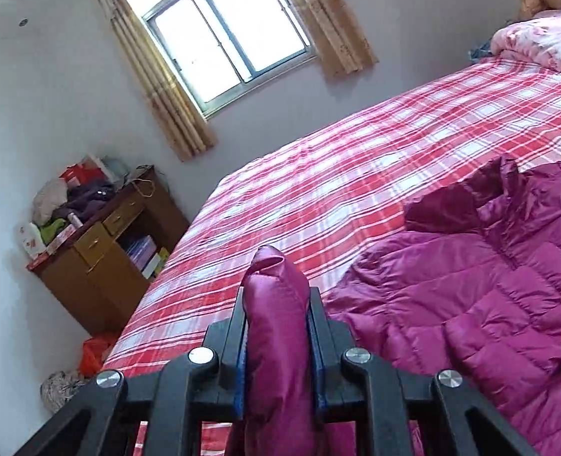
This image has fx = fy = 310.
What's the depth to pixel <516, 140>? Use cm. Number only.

46.4

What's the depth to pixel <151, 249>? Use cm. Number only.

207.1

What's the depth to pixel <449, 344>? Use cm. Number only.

23.2

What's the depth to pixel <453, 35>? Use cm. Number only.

158.0

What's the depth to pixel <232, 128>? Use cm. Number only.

217.3

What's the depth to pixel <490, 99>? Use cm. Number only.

67.6

